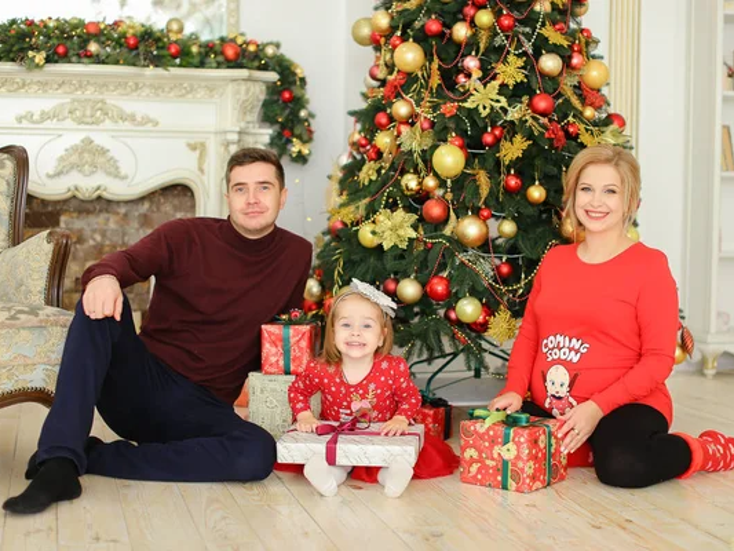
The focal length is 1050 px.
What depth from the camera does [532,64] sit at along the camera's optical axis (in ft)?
11.5

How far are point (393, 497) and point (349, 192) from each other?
1.41 m

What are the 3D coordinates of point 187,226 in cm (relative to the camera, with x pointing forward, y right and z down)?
(294, -50, -14)

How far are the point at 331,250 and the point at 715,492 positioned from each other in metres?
1.55

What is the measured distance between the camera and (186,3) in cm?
534

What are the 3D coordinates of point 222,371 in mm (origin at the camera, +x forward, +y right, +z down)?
(2935, -403, 267)

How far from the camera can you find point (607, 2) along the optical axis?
4912mm

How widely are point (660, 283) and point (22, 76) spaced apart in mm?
3388

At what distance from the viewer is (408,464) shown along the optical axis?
2630mm

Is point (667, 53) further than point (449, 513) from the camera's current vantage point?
Yes

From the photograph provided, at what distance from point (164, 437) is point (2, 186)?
4.06ft

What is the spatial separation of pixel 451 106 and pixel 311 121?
2233mm

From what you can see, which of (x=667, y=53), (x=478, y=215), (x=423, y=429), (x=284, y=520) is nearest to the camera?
(x=284, y=520)

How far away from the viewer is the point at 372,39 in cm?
385

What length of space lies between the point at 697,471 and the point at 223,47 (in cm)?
319

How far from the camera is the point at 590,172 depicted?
2928 millimetres

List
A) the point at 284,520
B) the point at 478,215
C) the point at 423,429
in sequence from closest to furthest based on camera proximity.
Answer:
the point at 284,520 < the point at 423,429 < the point at 478,215

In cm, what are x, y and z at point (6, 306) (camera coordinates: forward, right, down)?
(291, -100, 9)

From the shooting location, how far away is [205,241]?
116 inches

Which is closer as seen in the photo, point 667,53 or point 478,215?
point 478,215

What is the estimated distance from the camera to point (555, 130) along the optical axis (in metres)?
3.39

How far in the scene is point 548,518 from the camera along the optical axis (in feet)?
7.98

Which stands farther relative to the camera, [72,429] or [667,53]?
[667,53]
